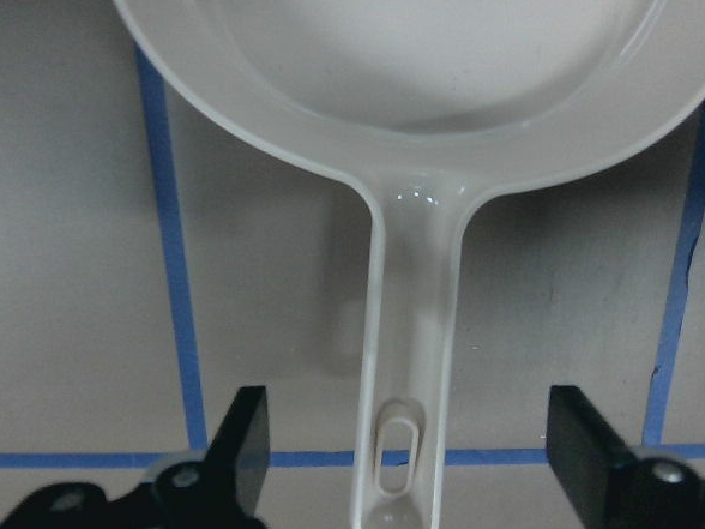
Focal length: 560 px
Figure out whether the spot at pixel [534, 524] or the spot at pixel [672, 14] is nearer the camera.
The spot at pixel [672, 14].

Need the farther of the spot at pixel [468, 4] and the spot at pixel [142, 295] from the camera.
The spot at pixel [142, 295].

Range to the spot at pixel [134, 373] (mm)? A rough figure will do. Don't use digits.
Two hundred seventy-seven millimetres.

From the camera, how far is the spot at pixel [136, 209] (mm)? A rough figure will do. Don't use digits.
Two hundred fifty-two millimetres.

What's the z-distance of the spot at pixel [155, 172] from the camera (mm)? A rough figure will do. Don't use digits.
Two hundred forty-seven millimetres.

